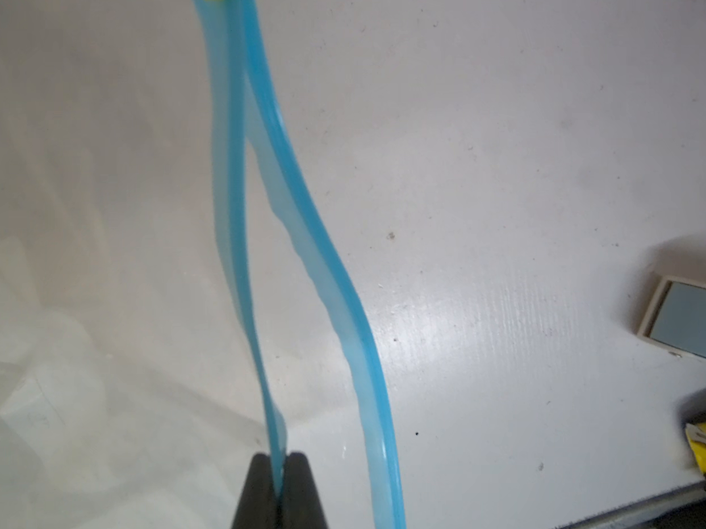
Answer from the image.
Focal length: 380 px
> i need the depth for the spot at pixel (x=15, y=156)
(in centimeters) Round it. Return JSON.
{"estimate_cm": 17}
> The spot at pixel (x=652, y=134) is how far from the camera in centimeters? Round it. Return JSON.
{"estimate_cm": 26}
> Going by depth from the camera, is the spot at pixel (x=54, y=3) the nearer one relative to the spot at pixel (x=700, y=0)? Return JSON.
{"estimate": true}
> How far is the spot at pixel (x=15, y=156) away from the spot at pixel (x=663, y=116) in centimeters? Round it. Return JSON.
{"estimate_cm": 36}
